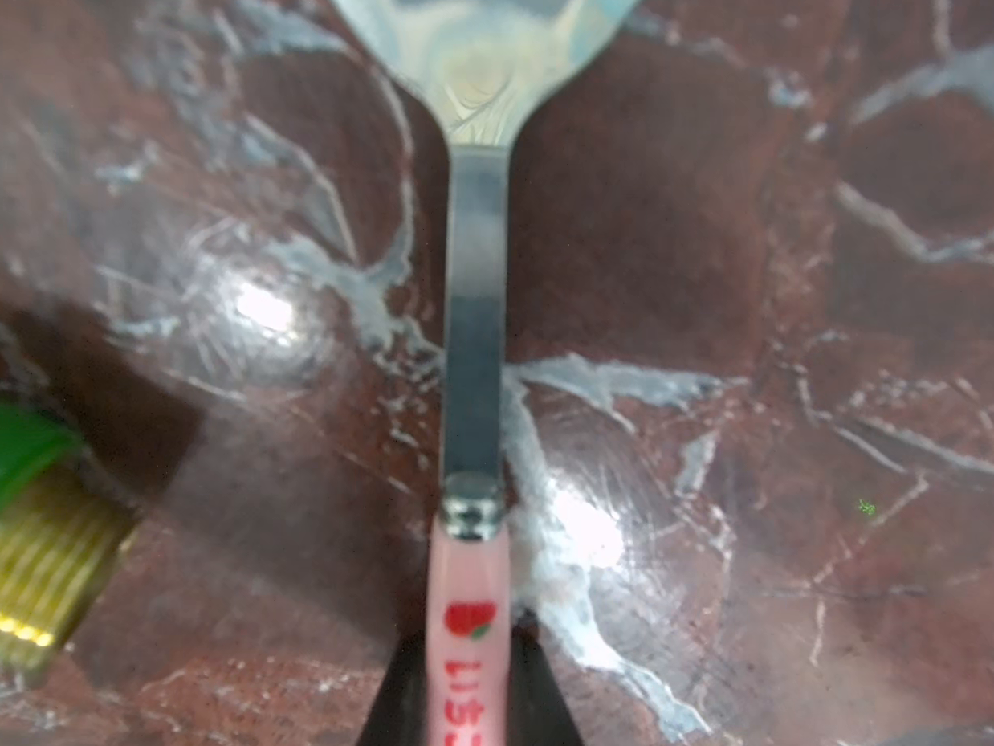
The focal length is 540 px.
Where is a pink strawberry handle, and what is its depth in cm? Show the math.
Location: (474, 738)
Endpoints: (429, 681), (507, 681)
Size in the image = 507 - 429 = 78 px
Physical size ~ 1.1 cm
Depth = focal length * physical size / size in the image = 540 * 1.1 / 78 = 7.6 cm
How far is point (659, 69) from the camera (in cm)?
5.3
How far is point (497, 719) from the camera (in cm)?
8.1
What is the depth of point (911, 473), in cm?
7.7
